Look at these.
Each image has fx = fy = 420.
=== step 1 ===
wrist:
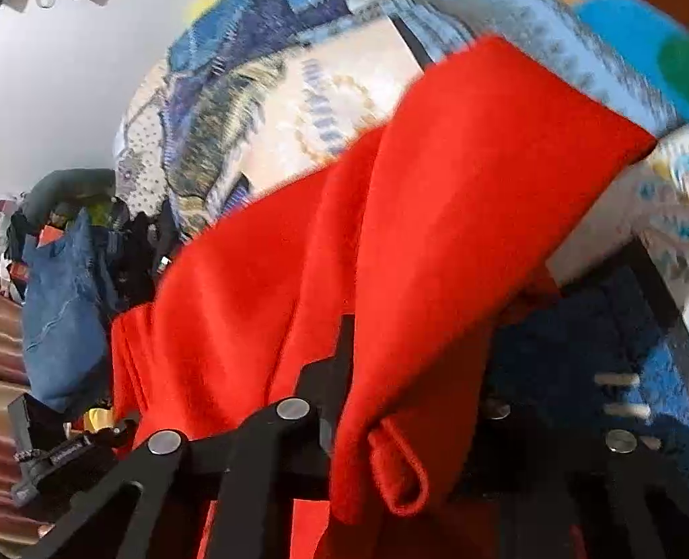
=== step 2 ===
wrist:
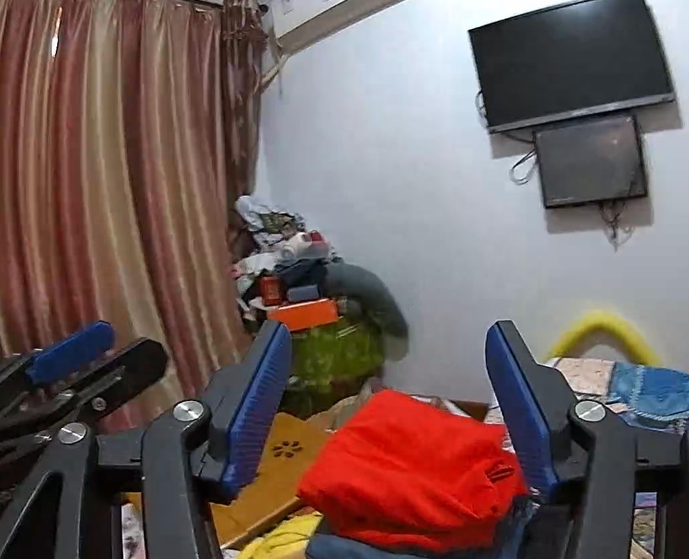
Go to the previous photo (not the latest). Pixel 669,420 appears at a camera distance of 3.1 inches.
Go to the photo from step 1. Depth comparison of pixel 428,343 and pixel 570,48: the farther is pixel 570,48.
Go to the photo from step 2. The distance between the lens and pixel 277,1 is 71.2 inches.
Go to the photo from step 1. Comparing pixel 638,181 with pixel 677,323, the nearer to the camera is pixel 677,323.
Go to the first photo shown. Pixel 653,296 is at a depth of 3.8 inches.
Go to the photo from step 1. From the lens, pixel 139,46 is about 47.3 inches away.
